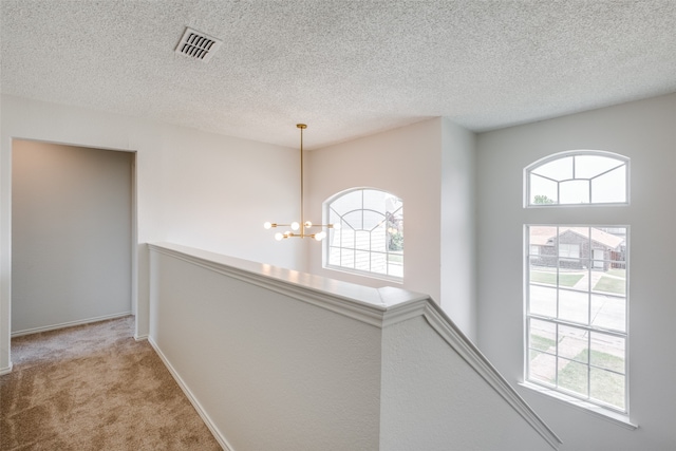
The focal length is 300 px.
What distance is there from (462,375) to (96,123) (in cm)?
411

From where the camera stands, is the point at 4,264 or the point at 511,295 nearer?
the point at 4,264

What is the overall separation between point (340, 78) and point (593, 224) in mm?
3040

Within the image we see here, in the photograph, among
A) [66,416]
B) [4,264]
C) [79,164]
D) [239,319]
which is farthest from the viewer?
[79,164]

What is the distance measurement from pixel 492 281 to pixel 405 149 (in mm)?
2057

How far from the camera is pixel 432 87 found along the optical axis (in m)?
2.69

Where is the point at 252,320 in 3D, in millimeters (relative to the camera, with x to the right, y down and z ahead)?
(-429, 480, 1489)

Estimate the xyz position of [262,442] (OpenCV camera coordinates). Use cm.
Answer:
(-37, 105, 144)

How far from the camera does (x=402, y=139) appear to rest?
3844mm

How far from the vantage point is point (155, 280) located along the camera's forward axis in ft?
10.3

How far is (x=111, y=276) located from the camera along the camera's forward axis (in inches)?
164

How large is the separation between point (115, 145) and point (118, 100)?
57 cm

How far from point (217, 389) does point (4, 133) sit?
10.3 feet

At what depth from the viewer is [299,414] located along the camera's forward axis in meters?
1.20

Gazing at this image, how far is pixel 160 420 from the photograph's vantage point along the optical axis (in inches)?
81.0

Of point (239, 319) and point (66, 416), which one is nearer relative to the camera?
point (239, 319)

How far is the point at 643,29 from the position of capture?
6.10 feet

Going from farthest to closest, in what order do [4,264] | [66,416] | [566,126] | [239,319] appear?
[566,126], [4,264], [66,416], [239,319]

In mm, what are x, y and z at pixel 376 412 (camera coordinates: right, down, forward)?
(116, 562, 887)

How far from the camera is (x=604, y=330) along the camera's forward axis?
10.1 ft

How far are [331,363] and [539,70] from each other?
272cm

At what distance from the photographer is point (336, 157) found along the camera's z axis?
4805mm

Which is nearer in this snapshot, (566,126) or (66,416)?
(66,416)
